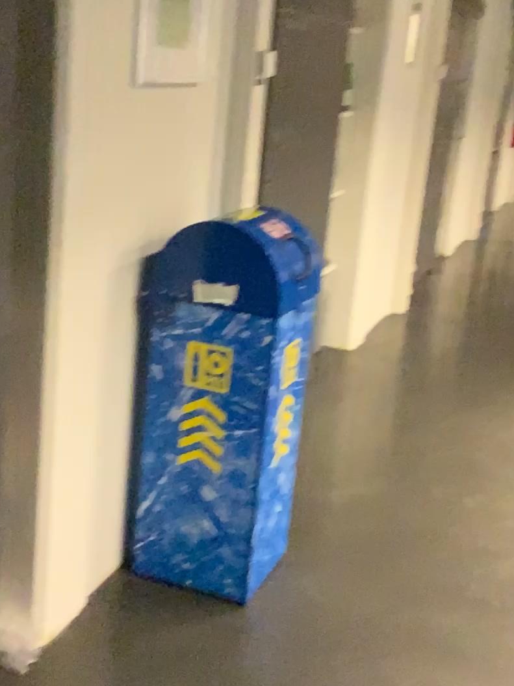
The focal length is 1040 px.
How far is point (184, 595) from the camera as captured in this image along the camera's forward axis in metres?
3.01

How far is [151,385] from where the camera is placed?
2.89m

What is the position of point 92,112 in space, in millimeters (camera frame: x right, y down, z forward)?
(-402, -564, 2517)

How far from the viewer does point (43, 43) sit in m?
2.32

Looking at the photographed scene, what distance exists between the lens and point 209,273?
2763mm

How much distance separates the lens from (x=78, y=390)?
274 centimetres

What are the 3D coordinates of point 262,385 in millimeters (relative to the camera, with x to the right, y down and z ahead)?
(17, 115, 2853)

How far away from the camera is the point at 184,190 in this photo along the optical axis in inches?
124

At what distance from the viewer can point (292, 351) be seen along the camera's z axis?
3054mm

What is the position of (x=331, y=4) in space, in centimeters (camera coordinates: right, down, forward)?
(31, -142, 433)

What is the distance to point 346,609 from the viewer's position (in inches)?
120

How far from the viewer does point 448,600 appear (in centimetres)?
315
